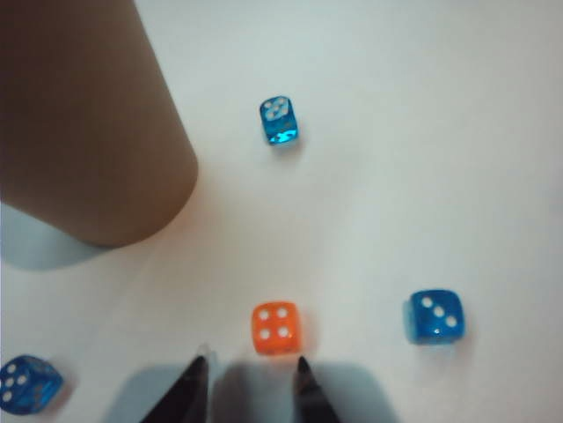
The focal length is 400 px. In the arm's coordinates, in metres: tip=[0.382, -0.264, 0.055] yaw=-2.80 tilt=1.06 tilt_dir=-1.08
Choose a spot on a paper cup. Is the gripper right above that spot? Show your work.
Paper cup: pixel (84, 123)
Where the gripper would land: (268, 382)
Gap right in the image ≈ -0.028 m
Gap up in the image ≈ 0.045 m
Image right, in the arm's axes = (cos(yaw), sin(yaw)) = (cos(-2.80), sin(-2.80)) = (-0.942, -0.335)
Image up, in the arm's axes = (-sin(yaw), cos(yaw)) = (0.335, -0.942)
Move = gap right × image right + gap up × image up = -0.028 × (-0.942, -0.335) + 0.045 × (0.335, -0.942) = (0.041, -0.033) m
Target = tip + move = (0.382, -0.264) + (0.041, -0.033) = (0.423, -0.297) m
Distance to move = √(0.041² + (-0.033)²) = 0.053 m
Lined up (within 0.02 m)? 0.053 ≥ 0.02, so no
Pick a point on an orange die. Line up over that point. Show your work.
Orange die: pixel (277, 329)
Where the gripper would land: (268, 382)
Gap right in the image ≈ 0.005 m
Gap up in the image ≈ 0.011 m
Image right, in the arm's axes = (cos(yaw), sin(yaw)) = (cos(-2.80), sin(-2.80)) = (-0.942, -0.335)
Image up, in the arm's axes = (-sin(yaw), cos(yaw)) = (0.335, -0.942)
Move = gap right × image right + gap up × image up = 0.005 × (-0.942, -0.335) + 0.011 × (0.335, -0.942) = (-0.001, -0.012) m
Target = tip + move = (0.382, -0.264) + (-0.001, -0.012) = (0.381, -0.276) m
Distance to move = √((-0.001)² + (-0.012)²) = 0.012 m
Lined up to begin with (within 0.02 m)? 0.012 < 0.02, so yes
